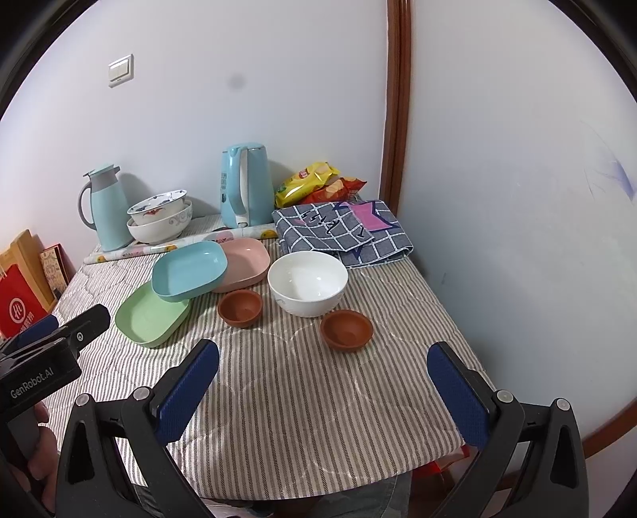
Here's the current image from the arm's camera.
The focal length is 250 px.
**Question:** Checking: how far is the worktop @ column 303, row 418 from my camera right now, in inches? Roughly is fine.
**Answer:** 10 inches

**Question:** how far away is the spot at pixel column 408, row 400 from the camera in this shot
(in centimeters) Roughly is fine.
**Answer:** 27 centimeters

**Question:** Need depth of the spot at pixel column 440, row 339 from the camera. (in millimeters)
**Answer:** 344 millimeters

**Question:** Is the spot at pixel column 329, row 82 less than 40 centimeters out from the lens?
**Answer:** nope

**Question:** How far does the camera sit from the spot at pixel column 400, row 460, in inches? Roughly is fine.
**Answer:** 8 inches

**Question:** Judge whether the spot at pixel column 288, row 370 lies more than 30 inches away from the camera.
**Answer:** nope

